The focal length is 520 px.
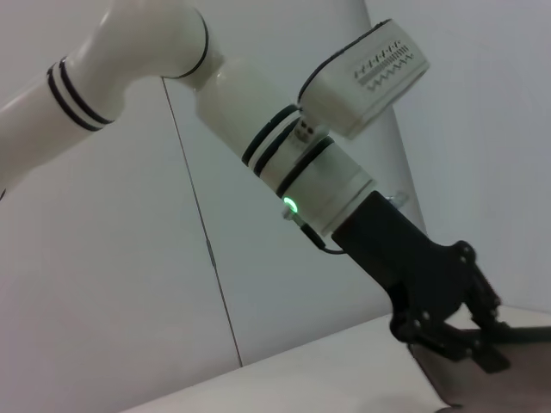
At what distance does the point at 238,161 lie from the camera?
815 millimetres

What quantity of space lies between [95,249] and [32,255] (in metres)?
0.084

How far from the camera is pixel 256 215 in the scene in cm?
81.8

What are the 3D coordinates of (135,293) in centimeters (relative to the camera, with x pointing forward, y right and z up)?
(77.6, -21.6, -12.7)

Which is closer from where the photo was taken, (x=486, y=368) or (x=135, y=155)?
(x=486, y=368)

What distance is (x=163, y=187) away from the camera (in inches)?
31.10

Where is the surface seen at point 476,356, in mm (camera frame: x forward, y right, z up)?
(379, 141, -107)

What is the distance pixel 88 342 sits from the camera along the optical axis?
2.490 feet

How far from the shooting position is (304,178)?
0.384m

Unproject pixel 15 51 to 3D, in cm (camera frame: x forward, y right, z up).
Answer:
(75.6, -38.2, 22.6)

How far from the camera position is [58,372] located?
0.749m

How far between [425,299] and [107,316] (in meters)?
0.537

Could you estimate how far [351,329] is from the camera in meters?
0.844

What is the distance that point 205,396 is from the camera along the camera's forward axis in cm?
69.5

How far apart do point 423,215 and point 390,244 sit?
0.504 m

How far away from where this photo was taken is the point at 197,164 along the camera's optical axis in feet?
2.626

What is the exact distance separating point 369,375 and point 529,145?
1.098ft

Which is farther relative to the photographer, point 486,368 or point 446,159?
point 446,159

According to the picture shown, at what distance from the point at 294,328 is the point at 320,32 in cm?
47.8

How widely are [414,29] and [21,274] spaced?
2.187 feet
